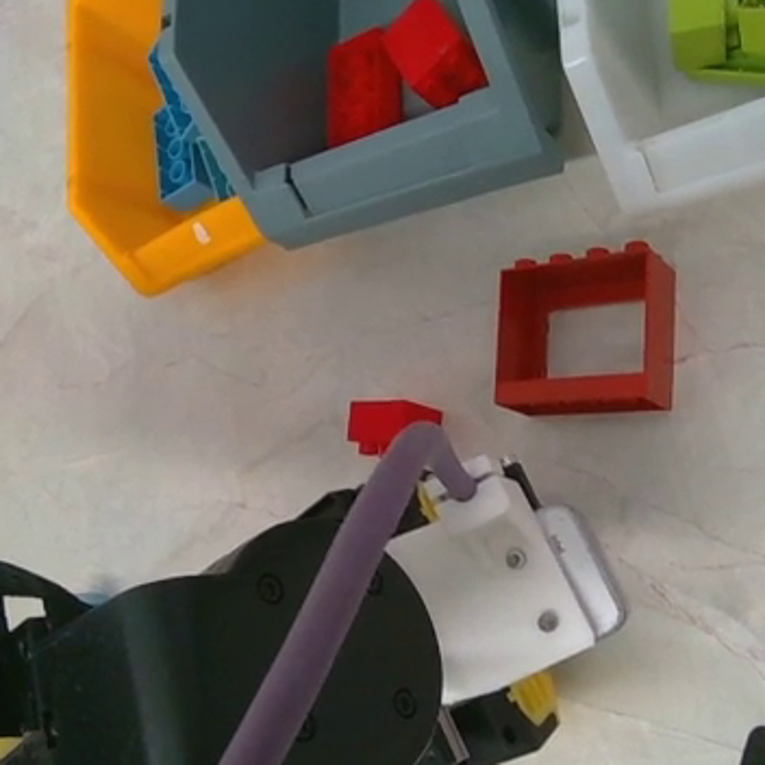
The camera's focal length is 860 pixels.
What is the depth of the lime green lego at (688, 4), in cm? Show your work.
True span ≈ 2.0 cm
Edge pixels: (668, 4), (726, 4)
Apparent span = 726 − 668 = 58 px
Distance = focal length × true span / apparent span = 860 × 2.0 / 58 = 29.7 cm
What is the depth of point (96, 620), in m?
0.162
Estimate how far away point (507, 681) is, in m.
0.243
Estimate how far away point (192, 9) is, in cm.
38.0
